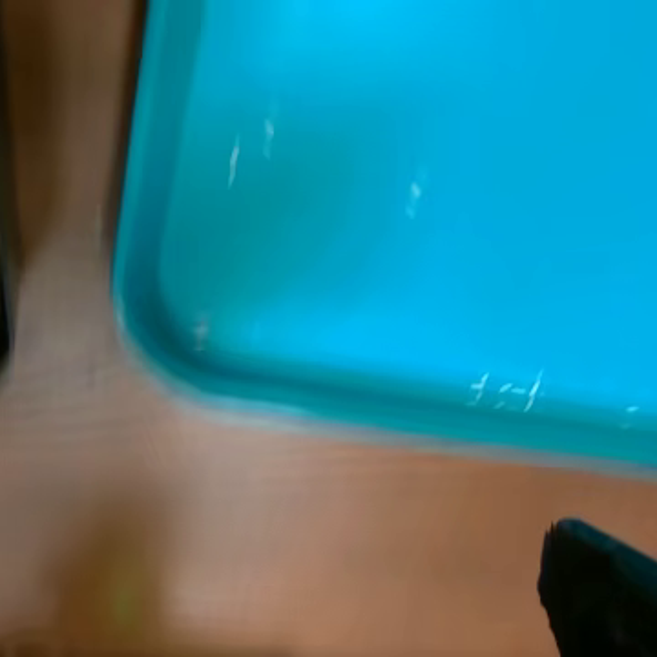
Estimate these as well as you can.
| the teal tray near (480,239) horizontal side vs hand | right |
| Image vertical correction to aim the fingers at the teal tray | up |
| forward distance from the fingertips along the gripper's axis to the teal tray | 12.7 centimeters |
